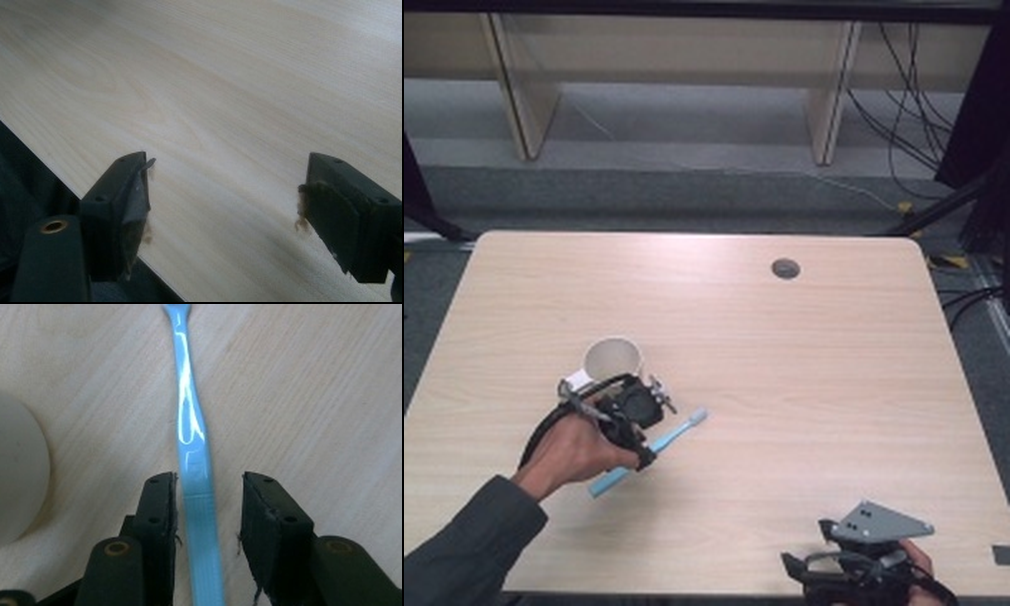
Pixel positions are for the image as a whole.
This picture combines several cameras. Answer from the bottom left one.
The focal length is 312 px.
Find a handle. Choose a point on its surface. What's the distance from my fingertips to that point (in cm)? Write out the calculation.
Where the fingertips would meet: pixel (210, 496), depth: about 11.4 cm
Handle: pixel (192, 420), depth: about 12.1 cm
Ahead = object depth - fingertip depth = 12.1 - 11.4 = 0.7 cm
Right of the fingertips: about -0.7 cm
Down from the fingertips: about -2.9 cm
Straight-line distance = sqrt(ahead^2 + right^2 + down^2) = sqrt(0.7^2 + (-0.7)^2 + (-2.9)^2) = 3.1 cm
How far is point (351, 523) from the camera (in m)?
0.124
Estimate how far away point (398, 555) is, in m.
0.123
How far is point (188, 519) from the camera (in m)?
0.122
